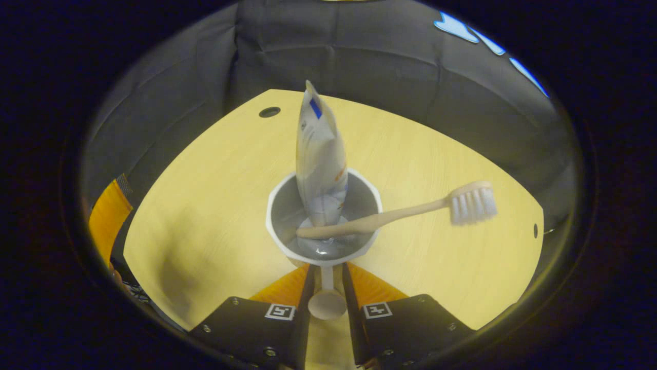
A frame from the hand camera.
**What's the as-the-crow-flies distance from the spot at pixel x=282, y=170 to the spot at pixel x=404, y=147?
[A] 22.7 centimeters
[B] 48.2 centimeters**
[A] 22.7 centimeters

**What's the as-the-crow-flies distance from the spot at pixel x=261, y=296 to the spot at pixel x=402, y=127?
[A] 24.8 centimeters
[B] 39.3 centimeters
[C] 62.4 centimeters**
[B] 39.3 centimeters

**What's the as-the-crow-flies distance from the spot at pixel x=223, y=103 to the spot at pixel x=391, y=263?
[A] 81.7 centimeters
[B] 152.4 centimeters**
[A] 81.7 centimeters

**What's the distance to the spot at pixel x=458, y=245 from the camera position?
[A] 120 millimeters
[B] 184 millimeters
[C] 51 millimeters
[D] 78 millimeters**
[B] 184 millimeters

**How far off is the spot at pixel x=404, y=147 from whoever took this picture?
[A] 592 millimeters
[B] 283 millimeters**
[B] 283 millimeters

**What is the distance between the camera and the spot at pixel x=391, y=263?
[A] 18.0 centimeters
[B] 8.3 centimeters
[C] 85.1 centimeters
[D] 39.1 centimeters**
[A] 18.0 centimeters

